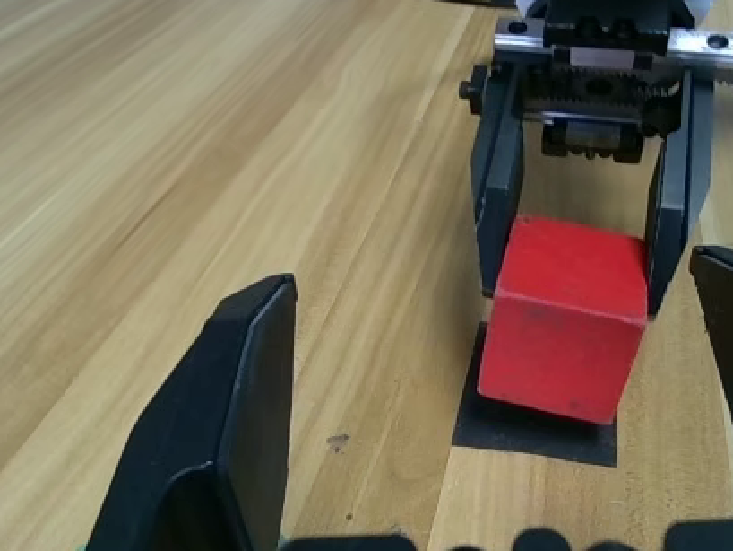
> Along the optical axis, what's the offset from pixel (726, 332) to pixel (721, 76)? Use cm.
The range offset of pixel (721, 76) beyond pixel (726, 332) is 10.7 centimeters.
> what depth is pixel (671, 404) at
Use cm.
Measured from the camera, pixel (671, 404) is 22.7 centimeters away.
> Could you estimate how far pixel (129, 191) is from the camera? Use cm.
Pixel (129, 191) is at a depth of 35.4 centimeters.
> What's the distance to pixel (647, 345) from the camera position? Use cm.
The camera is separated from pixel (647, 345) by 24.9 centimeters.
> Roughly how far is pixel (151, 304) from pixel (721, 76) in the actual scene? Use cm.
The direct distance between pixel (151, 304) and pixel (721, 76) works out to 22.3 centimeters.
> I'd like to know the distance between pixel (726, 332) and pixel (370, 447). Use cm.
The real-world distance between pixel (726, 332) and pixel (370, 447) is approximately 13.2 centimeters.
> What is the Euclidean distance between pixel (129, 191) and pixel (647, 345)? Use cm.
The straight-line distance between pixel (129, 191) and pixel (647, 345) is 25.0 centimeters.
